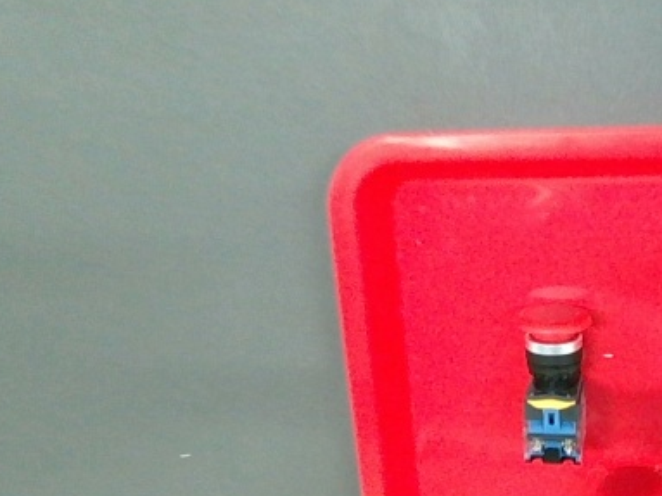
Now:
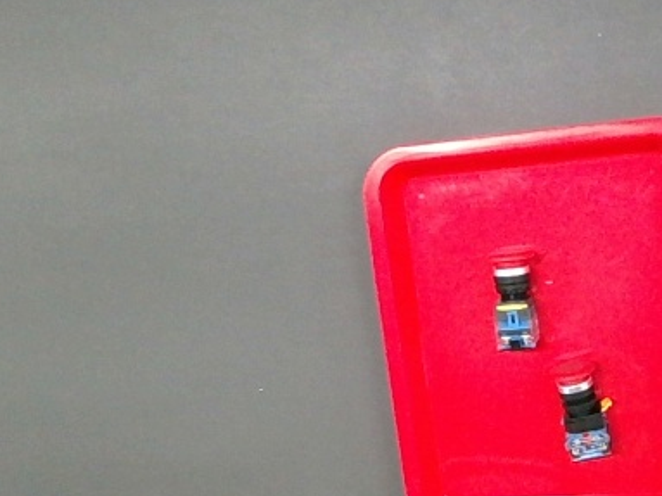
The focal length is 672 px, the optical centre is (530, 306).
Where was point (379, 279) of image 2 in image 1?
[351, 333]
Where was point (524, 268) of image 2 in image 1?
[574, 343]
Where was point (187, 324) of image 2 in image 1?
[79, 360]
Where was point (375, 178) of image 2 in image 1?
[350, 183]
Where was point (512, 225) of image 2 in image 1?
[560, 265]
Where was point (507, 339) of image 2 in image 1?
[539, 444]
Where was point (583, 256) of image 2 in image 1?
out of view
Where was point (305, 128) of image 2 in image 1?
[246, 89]
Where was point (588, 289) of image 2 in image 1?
out of view
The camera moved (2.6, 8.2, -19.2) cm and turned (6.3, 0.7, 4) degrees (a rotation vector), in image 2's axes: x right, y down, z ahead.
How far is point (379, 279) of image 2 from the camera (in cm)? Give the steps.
In image 1: (351, 333)
Lens distortion: small
Corrected for the turn = (351, 333) rotated by (-6.3, -0.7, -4) degrees = (345, 421)
Disparity in y = 421 - 279 = 142 px
Pixels from centre = 421 - 306 = 115 px
Depth = (focal length * move down - pixels from centre * move ahead) / disparity = (672 * 8.2 - 115 * (-19.2)) / 142 = (5510.4 - (-2208)) / 142 = 7718.4 / 142 = 54.4 cm
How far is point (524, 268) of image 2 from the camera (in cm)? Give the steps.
In image 1: (574, 343)
Lens distortion: small
Corrected for the turn = (574, 343) rotated by (-6.3, -0.7, -4) degrees = (571, 415)
Disparity in y = 415 - 268 = 147 px
Pixels from centre = 415 - 306 = 109 px
Depth = (focal length * move down - pixels from centre * move ahead) / disparity = (672 * 8.2 - 109 * (-19.2)) / 147 = (5510.4 - (-2092.8)) / 147 = 7603.2 / 147 = 51.7 cm
